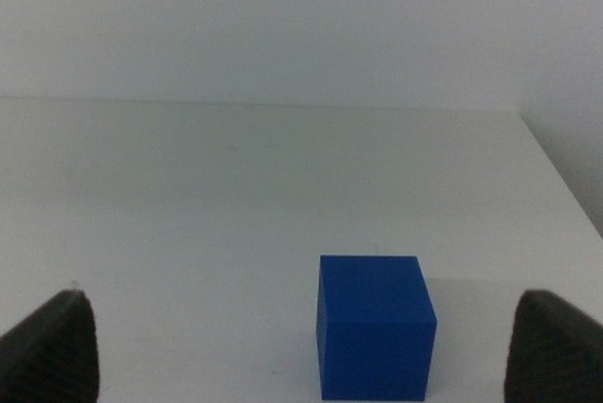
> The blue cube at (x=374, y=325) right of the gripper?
yes
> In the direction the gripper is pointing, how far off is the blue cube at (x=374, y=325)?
160 mm
